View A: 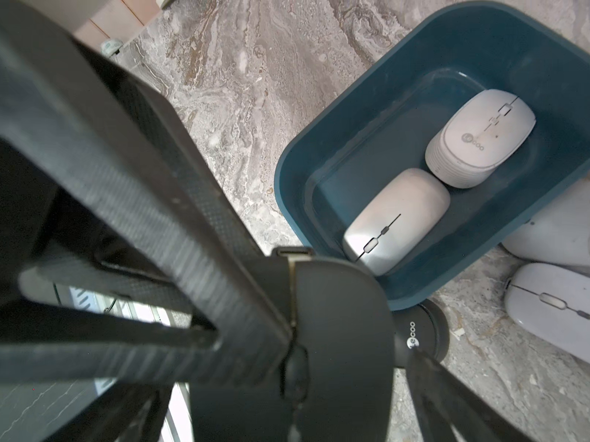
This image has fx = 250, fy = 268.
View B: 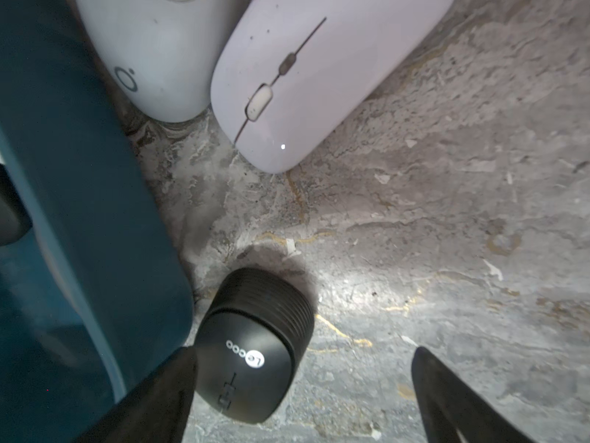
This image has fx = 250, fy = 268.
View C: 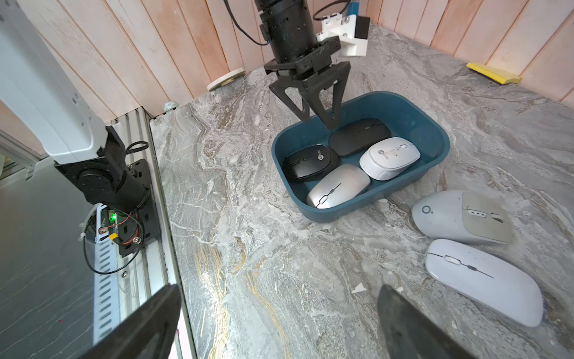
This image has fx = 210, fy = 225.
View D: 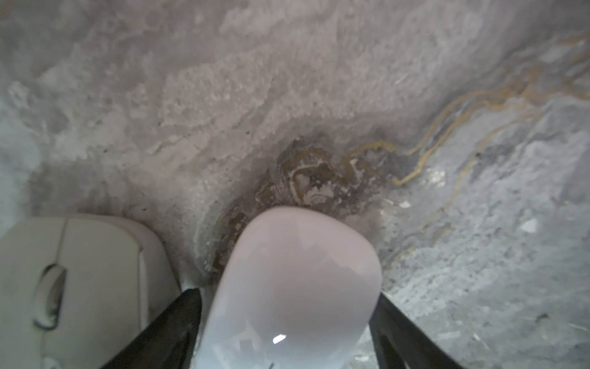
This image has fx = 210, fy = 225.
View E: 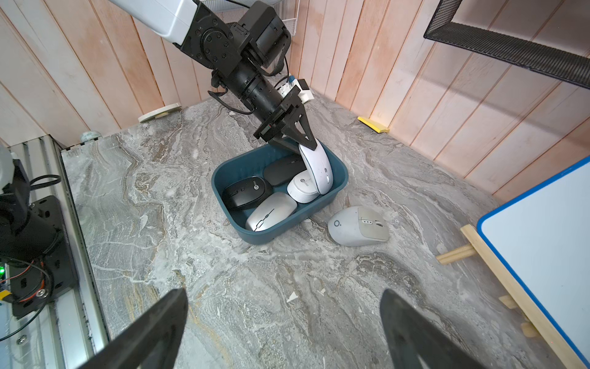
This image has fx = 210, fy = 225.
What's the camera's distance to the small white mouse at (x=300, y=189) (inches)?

It's 16.3 in away.

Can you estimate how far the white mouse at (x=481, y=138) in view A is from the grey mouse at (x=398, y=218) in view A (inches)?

About 3.8 in.

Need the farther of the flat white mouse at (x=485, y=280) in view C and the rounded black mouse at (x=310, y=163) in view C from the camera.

The rounded black mouse is farther.

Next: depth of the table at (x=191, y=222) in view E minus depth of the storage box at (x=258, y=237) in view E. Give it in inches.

My estimate is 2.5 in.

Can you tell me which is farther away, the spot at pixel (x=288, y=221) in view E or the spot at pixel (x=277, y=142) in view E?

The spot at pixel (x=277, y=142) in view E, I'd say.

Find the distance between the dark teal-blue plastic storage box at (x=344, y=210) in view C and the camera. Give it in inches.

Roughly 12.0 in from the viewpoint.

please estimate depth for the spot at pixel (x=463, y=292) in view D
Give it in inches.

Approximately 3.6 in.

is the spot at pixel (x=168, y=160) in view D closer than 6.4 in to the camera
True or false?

true

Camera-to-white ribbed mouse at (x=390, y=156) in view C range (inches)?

13.5 in or so.

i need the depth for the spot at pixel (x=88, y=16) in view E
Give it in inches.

I'd estimate 17.7 in.

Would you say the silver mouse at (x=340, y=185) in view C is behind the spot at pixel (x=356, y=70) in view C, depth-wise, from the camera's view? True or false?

false

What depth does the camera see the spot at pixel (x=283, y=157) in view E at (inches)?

The spot at pixel (x=283, y=157) in view E sits about 18.7 in away.

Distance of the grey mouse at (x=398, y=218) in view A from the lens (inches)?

About 9.3 in from the camera.

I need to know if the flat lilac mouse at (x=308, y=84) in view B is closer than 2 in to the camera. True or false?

false

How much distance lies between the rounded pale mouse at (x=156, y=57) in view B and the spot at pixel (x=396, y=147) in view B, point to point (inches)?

My estimate is 4.4 in.

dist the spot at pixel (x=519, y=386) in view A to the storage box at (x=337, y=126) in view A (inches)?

The distance is about 10.5 in.

